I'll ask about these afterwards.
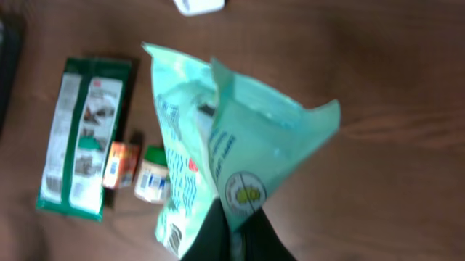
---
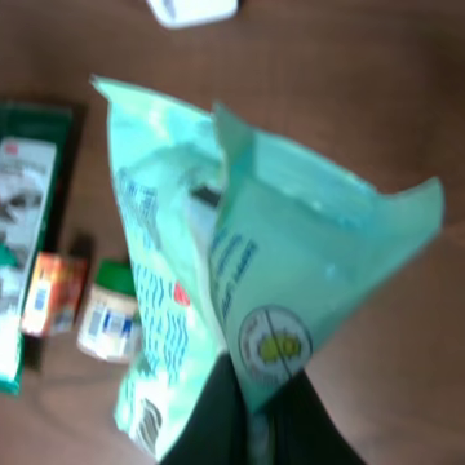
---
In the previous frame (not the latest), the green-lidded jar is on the left.
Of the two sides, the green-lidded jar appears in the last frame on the left.
